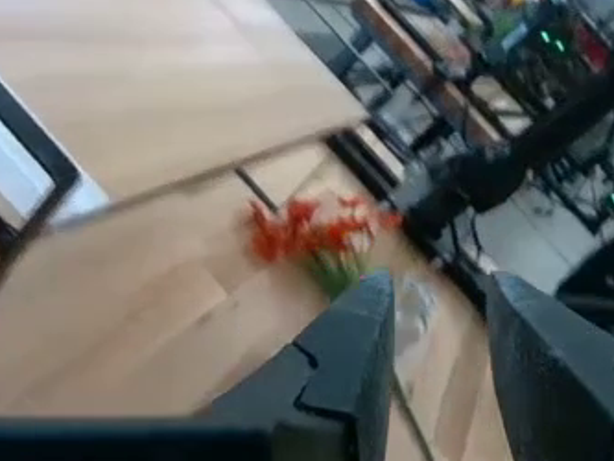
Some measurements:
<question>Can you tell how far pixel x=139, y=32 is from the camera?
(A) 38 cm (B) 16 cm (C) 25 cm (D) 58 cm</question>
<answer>(A)</answer>
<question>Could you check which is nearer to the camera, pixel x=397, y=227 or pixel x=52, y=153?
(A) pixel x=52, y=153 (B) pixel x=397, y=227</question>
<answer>(A)</answer>
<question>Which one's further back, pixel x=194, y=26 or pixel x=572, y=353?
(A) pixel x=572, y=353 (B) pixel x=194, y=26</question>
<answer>(B)</answer>
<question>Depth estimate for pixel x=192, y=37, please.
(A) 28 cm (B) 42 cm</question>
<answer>(B)</answer>
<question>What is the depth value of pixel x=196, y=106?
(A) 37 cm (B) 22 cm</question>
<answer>(A)</answer>
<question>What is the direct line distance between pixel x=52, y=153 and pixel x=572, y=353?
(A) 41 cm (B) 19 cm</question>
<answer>(B)</answer>
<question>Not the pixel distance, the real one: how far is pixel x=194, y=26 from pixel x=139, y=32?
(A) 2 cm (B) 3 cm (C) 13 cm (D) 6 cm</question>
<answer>(D)</answer>
